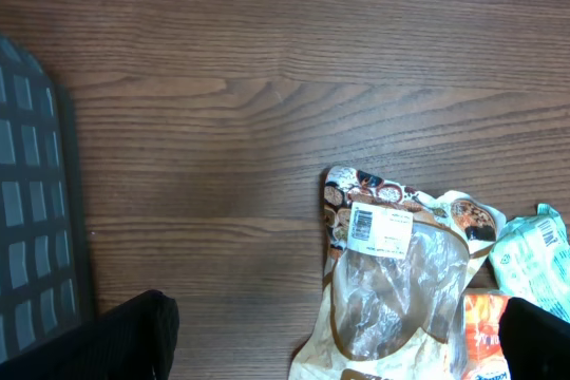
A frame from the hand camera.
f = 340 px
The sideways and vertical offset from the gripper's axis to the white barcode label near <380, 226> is 35 millimeters right and 72 millimeters down.
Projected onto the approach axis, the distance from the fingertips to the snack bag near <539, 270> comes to 179 millimeters.
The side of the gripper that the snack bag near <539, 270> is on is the right.
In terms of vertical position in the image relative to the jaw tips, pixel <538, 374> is further down.
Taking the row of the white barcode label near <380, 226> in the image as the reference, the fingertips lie below it.
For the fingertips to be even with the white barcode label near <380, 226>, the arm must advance 160 millimeters.
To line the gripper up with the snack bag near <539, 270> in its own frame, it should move 188 millimeters right and 132 millimeters down.
